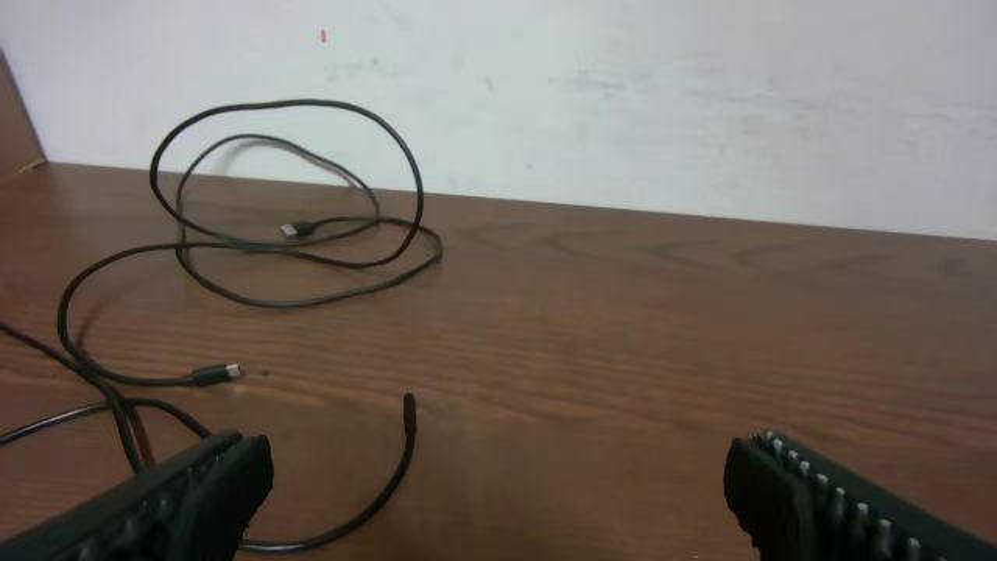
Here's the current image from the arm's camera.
(1) Figure out the distance from the fingertips to the small plug at pixel (x=212, y=374). (Unit: metres) Digits only.
Solution: 0.295
